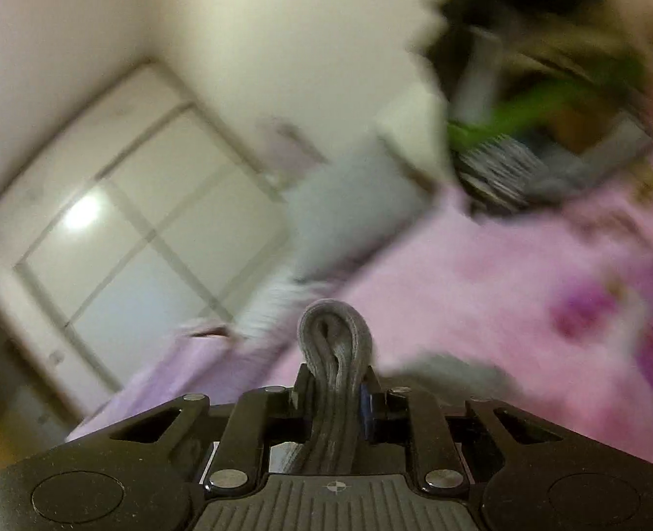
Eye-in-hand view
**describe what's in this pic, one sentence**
A black gripper holds a folded piece of grey fabric in front of a bed with a pink floral cover, a grey pillow and a blurry heap of clothes, with a pale panelled door or cupboard behind.

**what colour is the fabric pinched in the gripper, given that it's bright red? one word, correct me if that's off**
Grey

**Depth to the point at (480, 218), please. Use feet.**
1.6 ft

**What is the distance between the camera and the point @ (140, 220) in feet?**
7.3 ft

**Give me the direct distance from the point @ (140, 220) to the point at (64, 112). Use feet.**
3.9 ft

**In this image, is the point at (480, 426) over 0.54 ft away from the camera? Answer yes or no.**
no

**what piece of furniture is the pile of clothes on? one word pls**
Bed

